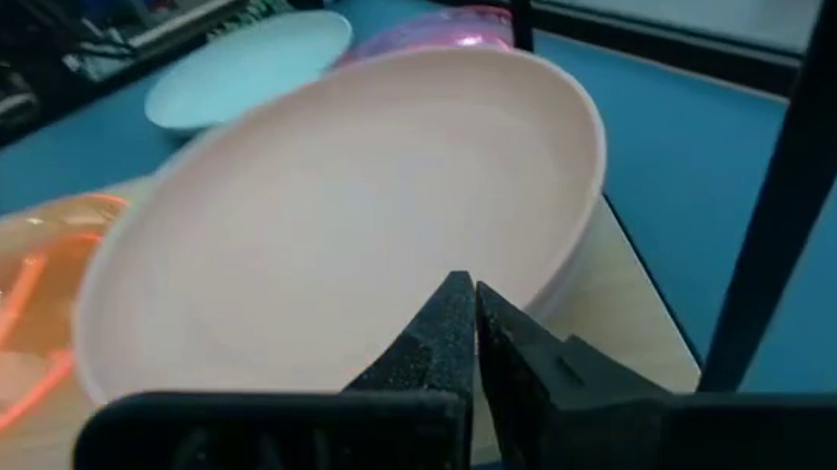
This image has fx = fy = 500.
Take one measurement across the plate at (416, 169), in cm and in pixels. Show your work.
Physical span ≈ 18.9 cm
Opposite edges: (73, 332), (601, 128)
Apparent span = √((601 - 73)² + (332 - 128)²) = 566 px
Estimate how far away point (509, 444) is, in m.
0.076
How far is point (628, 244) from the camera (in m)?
0.180
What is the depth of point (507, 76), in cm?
22.5
